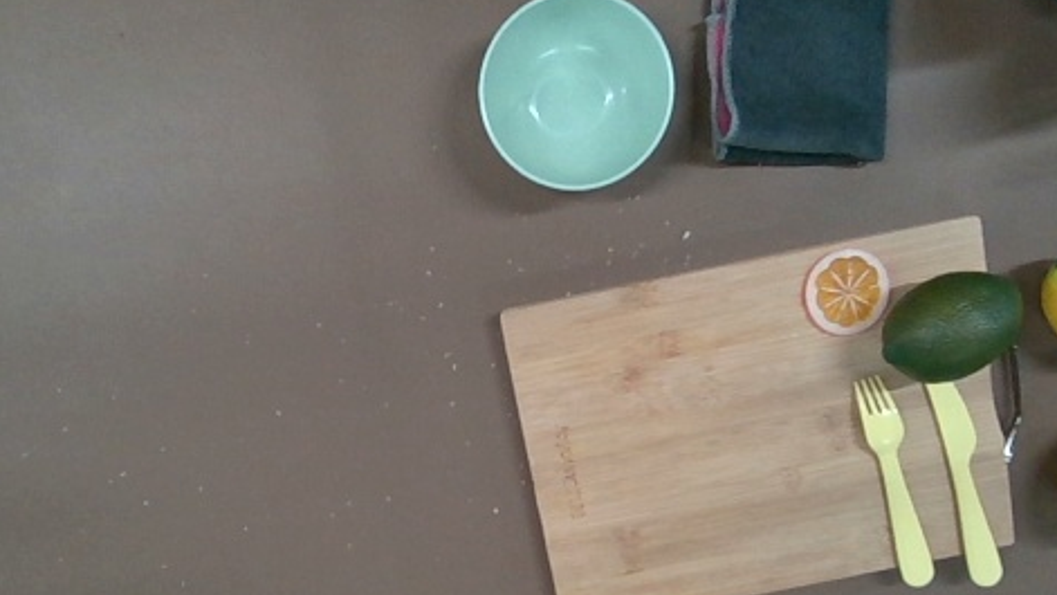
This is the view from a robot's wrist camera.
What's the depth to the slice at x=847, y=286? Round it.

58 centimeters

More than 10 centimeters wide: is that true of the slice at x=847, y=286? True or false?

False

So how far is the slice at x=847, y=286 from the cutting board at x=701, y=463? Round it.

15 centimeters

